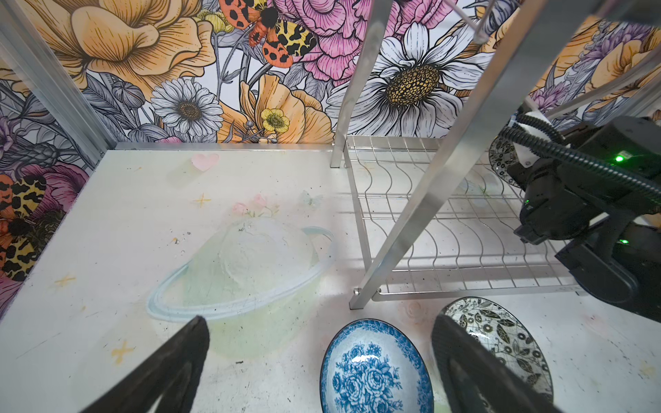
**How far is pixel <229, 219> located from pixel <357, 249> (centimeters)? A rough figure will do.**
22 centimeters

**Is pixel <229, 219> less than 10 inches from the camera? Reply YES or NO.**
NO

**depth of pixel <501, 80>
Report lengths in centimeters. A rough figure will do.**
9 centimeters

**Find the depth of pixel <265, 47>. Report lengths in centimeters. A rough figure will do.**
39 centimeters

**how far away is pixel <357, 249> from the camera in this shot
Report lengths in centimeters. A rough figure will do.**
39 centimeters

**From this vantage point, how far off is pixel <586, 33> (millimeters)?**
430 millimeters

